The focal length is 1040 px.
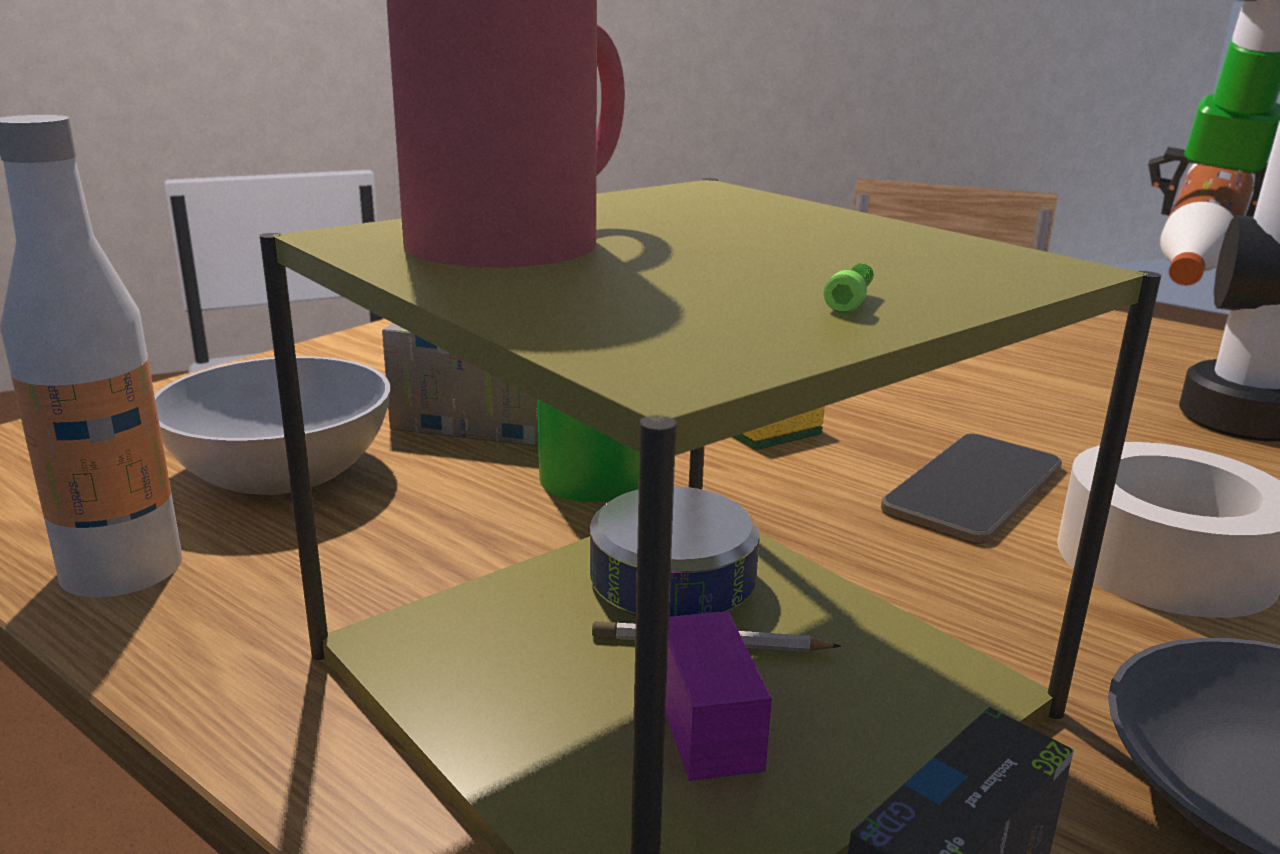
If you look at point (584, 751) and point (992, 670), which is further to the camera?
point (992, 670)

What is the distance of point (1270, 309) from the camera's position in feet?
2.379

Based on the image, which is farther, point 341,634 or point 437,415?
point 437,415

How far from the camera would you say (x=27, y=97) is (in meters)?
3.056

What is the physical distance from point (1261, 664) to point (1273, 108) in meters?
0.737

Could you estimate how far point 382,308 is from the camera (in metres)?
0.345

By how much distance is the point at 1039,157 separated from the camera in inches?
186.52

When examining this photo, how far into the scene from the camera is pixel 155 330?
343.7 centimetres

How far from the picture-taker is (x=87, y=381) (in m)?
0.486

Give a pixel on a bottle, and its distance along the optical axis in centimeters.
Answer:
(81, 378), 48.5 centimeters

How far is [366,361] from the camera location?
861mm

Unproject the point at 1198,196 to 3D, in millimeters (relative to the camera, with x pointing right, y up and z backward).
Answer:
(564, 233, -1050)

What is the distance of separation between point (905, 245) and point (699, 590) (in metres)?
0.184

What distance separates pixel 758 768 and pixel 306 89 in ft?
11.130

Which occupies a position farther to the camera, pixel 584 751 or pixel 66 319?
pixel 66 319

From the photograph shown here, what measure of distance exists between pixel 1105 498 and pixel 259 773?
353 mm

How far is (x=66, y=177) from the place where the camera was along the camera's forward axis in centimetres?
46.9

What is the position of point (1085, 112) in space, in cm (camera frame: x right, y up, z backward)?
(203.8, 143.9, -475.3)
